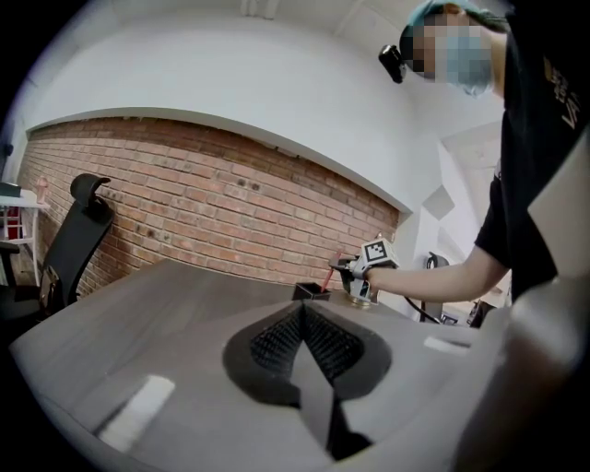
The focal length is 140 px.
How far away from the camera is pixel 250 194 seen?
0.645 meters

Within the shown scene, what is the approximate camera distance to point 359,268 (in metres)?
0.329

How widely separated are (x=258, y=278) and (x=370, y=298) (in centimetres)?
52.8

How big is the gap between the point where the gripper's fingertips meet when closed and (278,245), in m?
0.601

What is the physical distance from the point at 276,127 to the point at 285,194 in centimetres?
32.4

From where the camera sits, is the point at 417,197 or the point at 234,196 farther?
the point at 417,197

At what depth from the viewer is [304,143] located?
0.571m

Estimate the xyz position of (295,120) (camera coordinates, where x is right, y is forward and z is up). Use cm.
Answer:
(-0.3, 55.0, 54.5)

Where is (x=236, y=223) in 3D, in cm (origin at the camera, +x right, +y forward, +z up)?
(-28.5, 63.3, 5.4)

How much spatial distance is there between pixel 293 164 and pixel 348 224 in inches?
18.82

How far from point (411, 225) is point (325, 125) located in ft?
2.962

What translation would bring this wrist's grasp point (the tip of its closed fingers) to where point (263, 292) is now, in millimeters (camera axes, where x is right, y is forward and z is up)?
(-148, 449, -194)

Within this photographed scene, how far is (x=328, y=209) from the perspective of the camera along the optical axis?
0.782m

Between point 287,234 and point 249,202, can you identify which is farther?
point 287,234

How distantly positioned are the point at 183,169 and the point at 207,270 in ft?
1.672

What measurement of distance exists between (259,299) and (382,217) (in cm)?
96.2

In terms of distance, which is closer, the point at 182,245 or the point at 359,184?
the point at 182,245

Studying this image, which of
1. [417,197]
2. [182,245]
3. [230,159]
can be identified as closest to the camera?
[182,245]

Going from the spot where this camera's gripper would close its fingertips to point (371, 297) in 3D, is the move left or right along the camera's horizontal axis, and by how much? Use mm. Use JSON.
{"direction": "right", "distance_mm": 194}

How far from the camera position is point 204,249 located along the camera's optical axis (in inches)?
23.15

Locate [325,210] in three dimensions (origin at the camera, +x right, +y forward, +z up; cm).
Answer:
(17.0, 77.7, 13.8)

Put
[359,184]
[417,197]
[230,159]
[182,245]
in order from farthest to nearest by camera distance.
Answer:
[417,197] → [359,184] → [230,159] → [182,245]

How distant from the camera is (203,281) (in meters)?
0.476

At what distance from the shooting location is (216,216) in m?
0.600

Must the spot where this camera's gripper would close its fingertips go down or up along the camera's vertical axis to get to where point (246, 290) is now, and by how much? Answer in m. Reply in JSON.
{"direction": "down", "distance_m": 0.177}

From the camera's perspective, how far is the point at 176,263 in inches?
20.64

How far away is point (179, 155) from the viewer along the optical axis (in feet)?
1.687
